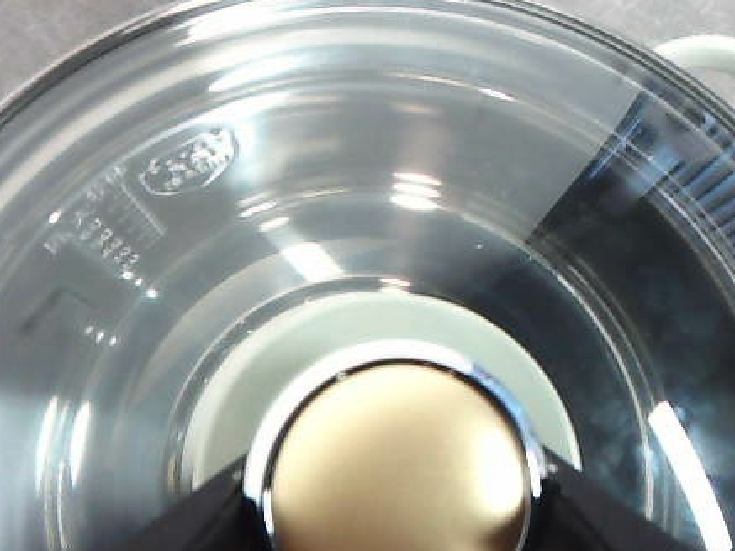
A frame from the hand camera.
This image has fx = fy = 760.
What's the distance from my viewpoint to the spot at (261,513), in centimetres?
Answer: 11.5 cm
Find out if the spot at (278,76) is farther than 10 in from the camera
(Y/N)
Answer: N
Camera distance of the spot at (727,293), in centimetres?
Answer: 19.6 cm
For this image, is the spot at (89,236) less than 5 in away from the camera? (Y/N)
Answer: N
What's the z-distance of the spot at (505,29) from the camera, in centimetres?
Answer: 19.1 cm
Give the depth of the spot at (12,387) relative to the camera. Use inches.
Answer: 7.0 in
